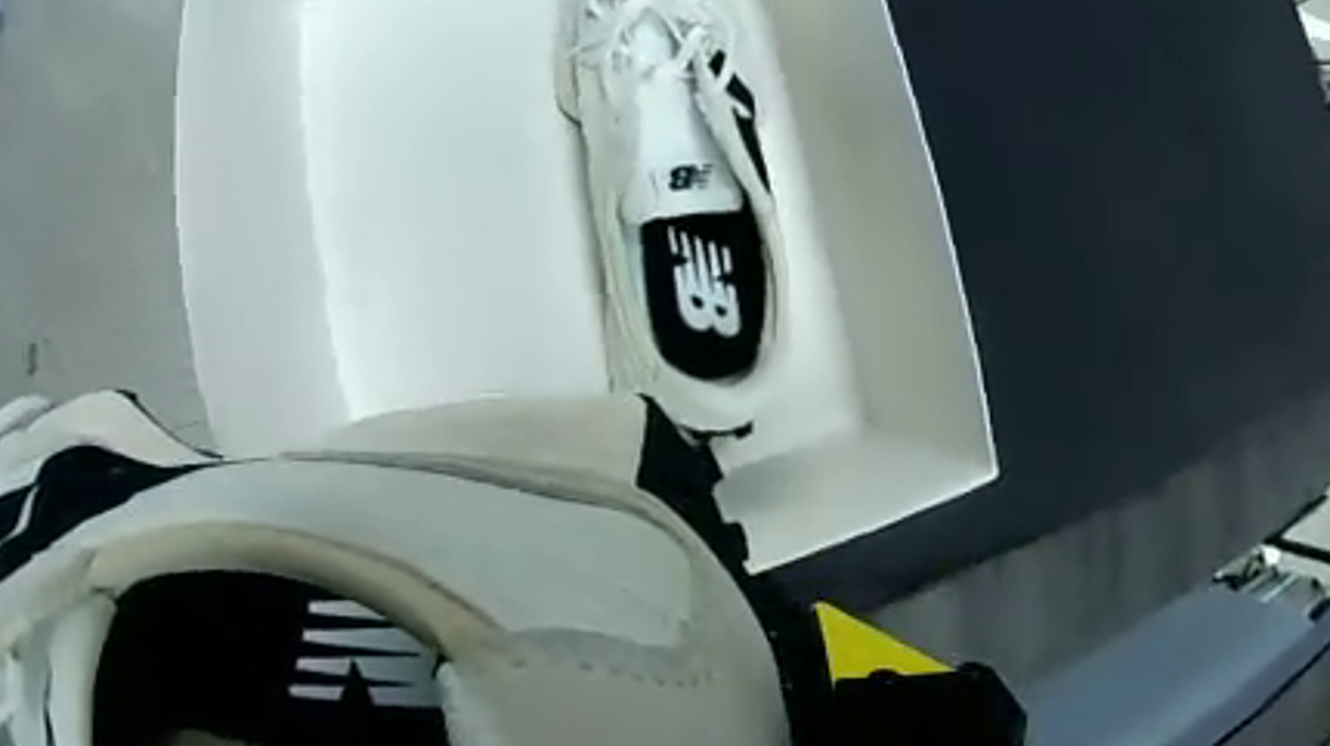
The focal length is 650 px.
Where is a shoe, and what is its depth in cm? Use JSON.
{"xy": [654, 94], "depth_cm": 27.7}
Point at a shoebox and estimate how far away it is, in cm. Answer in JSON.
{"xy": [385, 236], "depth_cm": 32.5}
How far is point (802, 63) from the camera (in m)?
0.341
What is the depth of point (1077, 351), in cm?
42.6
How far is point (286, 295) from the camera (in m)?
0.268
